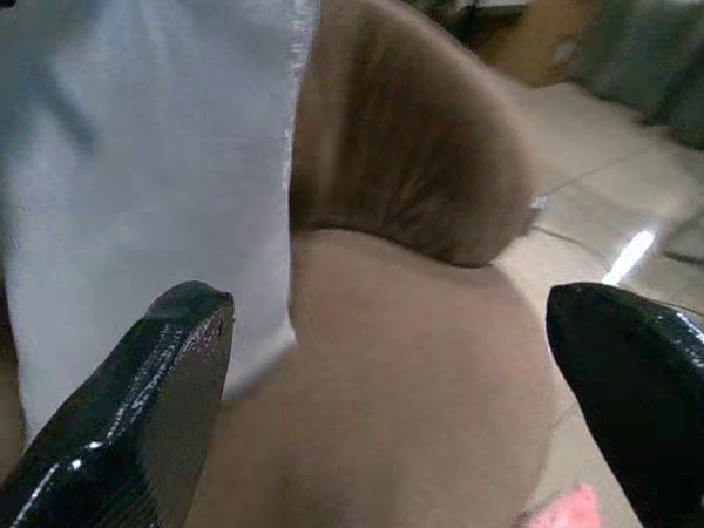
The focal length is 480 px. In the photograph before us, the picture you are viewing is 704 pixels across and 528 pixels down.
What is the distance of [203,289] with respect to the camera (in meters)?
0.095

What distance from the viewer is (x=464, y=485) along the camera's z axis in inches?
18.10

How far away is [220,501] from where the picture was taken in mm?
409

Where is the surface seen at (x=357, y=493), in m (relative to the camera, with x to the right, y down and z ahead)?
(0.005, 0.207, 0.429)

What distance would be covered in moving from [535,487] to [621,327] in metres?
0.501

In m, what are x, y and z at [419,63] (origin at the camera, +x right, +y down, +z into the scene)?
(0.089, -0.264, 0.627)

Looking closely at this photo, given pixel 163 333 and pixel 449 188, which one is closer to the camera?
pixel 163 333

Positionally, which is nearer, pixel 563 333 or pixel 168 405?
pixel 168 405

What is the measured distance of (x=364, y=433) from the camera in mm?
471

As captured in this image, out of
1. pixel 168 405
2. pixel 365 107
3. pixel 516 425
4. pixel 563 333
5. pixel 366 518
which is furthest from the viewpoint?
pixel 365 107

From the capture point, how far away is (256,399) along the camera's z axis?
0.480 meters

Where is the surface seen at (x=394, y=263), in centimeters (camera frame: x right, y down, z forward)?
(6.2, 0.0, 69.0)

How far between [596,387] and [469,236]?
1.995 ft

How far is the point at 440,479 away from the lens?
0.457 metres

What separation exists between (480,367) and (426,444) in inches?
5.14

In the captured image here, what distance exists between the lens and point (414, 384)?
0.523 m

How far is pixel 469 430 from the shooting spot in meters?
0.499

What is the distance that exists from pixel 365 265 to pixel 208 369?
0.588 meters

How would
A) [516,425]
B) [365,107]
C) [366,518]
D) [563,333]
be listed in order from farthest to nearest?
[365,107] → [516,425] → [366,518] → [563,333]

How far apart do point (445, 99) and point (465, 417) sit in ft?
1.304

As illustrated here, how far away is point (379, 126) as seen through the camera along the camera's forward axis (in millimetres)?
657

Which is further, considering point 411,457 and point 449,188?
point 449,188

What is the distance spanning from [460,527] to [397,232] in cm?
40.5
